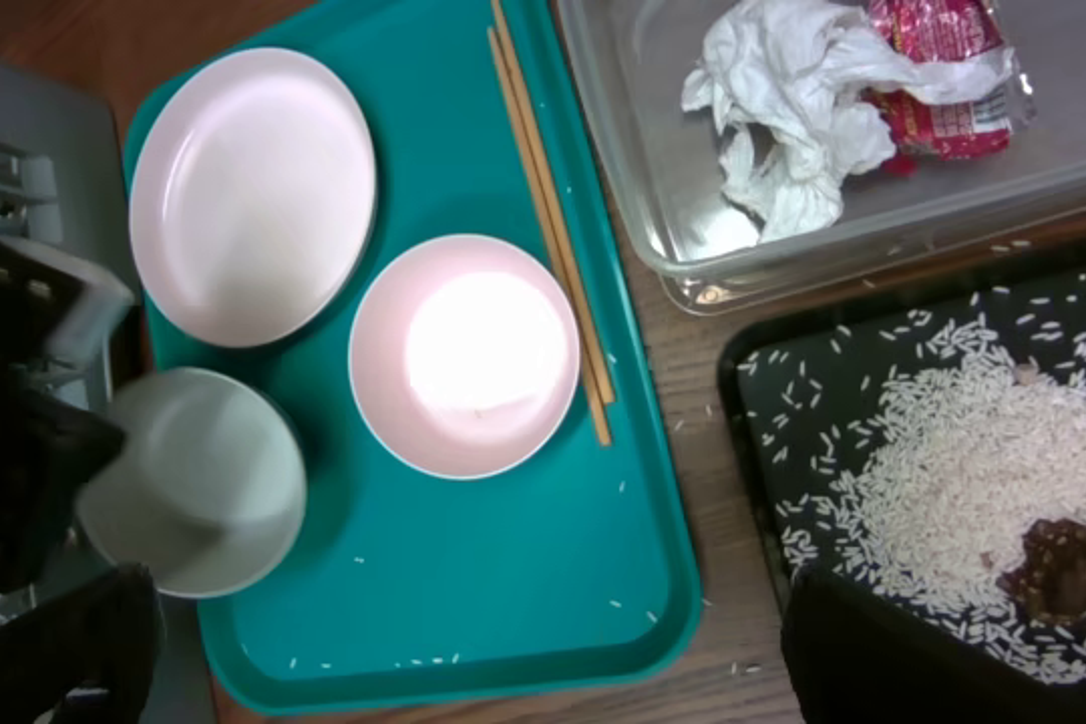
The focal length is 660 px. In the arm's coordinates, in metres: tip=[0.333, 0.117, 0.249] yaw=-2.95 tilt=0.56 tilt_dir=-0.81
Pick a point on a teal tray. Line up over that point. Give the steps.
Teal tray: pixel (521, 592)
Spot straight below the gripper: (632, 444)
Gap right in the picture ≈ -0.059 m
Gap up in the picture ≈ -0.081 m
Picture right, in the arm's axes = (cos(yaw), sin(yaw)) = (cos(-2.95), sin(-2.95)) = (-0.982, -0.190)
Picture up, in the arm's axes = (-sin(yaw), cos(yaw)) = (0.190, -0.982)
Move = gap right × picture right + gap up × picture up = -0.059 × (-0.982, -0.190) + (-0.081) × (0.190, -0.982) = (0.043, 0.091) m
New position = tip + move = (0.333, 0.117) + (0.043, 0.091) = (0.376, 0.208) m
Distance to move = √(0.043² + 0.091²) = 0.101 m
Lined up to begin with (within 0.02 m)? 0.101 ≥ 0.02, so no
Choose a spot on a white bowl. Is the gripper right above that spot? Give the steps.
White bowl: pixel (190, 509)
Spot straight below the gripper: (632, 444)
Gap right in the picture ≈ -0.264 m
Gap up in the picture ≈ -0.048 m
Picture right, in the arm's axes = (cos(yaw), sin(yaw)) = (cos(-2.95), sin(-2.95)) = (-0.982, -0.190)
Picture up, in the arm's axes = (-sin(yaw), cos(yaw)) = (0.190, -0.982)
Move = gap right × picture right + gap up × picture up = -0.264 × (-0.982, -0.190) + (-0.048) × (0.190, -0.982) = (0.250, 0.097) m
New position = tip + move = (0.333, 0.117) + (0.250, 0.097) = (0.583, 0.214) m
Distance to move = √(0.250² + 0.097²) = 0.268 m
Lined up (within 0.02 m)? 0.268 ≥ 0.02, so no
